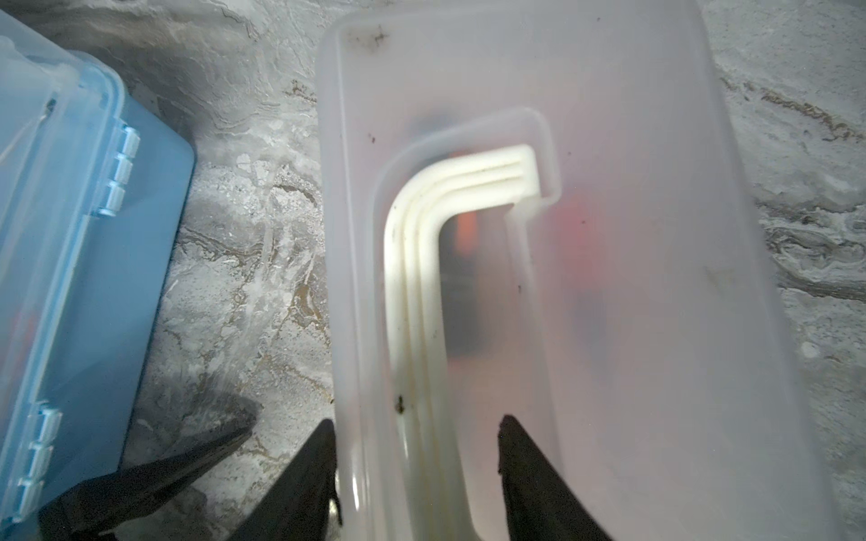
> If the end effector should aim straight at the lid at <61, 91>, what in-plane move is needed? Measure in centimeters.
Left 19.9cm / up 9.4cm
> Approach-axis distance from fingertips to the lid at <61, 91>, please. Measure in centimeters.
12.5cm
